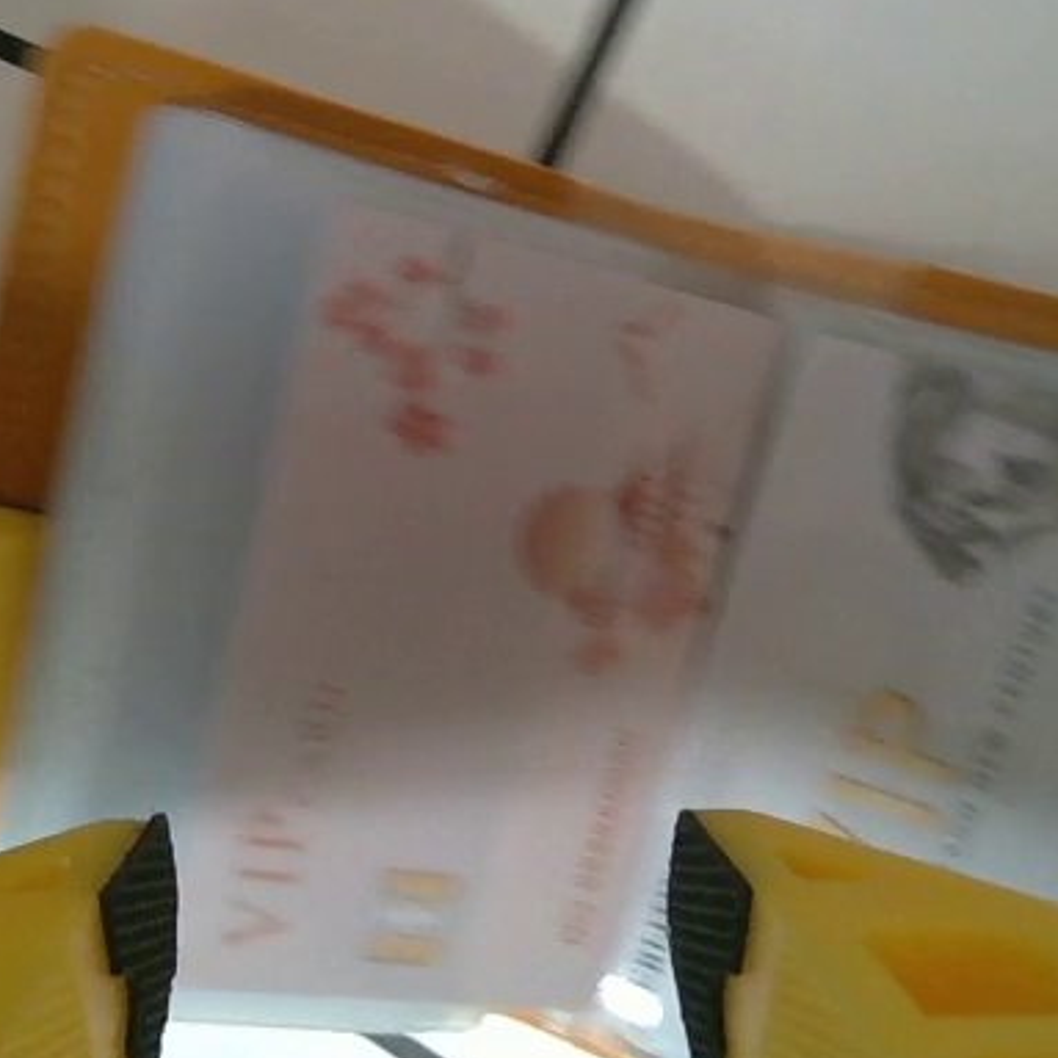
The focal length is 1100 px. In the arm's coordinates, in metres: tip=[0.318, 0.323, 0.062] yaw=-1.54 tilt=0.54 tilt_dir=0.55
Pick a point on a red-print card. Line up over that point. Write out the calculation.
Red-print card: at (454, 625)
Where the gripper would land: (495, 778)
Offset right in the picture ~ -0.003 m
Offset up in the picture ~ 0.017 m
Picture right, in the arm's axes = (cos(yaw), sin(yaw)) = (cos(-1.54), sin(-1.54)) = (0.031, -1.000)
Picture up, in the arm's axes = (-sin(yaw), cos(yaw)) = (1.000, 0.031)
Move = offset right * picture right + offset up * picture up = -0.003 * (0.031, -1.000) + 0.017 * (1.000, 0.031) = (0.017, 0.004) m
Target = tip + move = (0.318, 0.323) + (0.017, 0.004) = (0.335, 0.327) m
Distance to move = sqrt(0.017**2 + 0.004**2) = 0.017 m
Lined up before moving (within 0.02 m)? 0.017 < 0.02, so yes
